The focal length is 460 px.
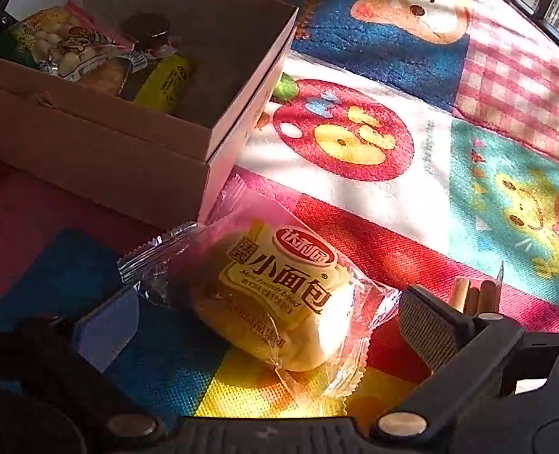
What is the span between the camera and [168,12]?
36.2 cm

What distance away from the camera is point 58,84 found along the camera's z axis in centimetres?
18.6

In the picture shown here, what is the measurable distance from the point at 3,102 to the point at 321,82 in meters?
0.274

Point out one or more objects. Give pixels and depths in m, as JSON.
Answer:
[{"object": "packaged bread bun", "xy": [275, 298], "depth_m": 0.170}]

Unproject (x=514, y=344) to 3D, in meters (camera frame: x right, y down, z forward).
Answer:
(0.046, 0.024, 0.081)

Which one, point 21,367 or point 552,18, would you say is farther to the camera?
point 552,18

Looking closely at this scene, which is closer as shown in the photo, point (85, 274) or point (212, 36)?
point (85, 274)

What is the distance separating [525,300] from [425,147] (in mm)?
155

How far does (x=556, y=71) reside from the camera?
0.447 meters

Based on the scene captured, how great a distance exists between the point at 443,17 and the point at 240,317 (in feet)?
1.386

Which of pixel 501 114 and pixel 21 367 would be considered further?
pixel 501 114

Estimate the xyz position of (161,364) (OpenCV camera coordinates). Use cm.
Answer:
(-5.0, 6.0, 18.8)

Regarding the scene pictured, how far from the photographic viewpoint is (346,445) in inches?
2.22

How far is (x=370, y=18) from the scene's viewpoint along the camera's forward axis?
0.434 metres

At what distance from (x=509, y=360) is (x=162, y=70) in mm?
250

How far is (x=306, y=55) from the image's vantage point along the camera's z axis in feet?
1.389

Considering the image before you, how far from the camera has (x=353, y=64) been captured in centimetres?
42.3

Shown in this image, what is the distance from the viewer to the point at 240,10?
344 millimetres
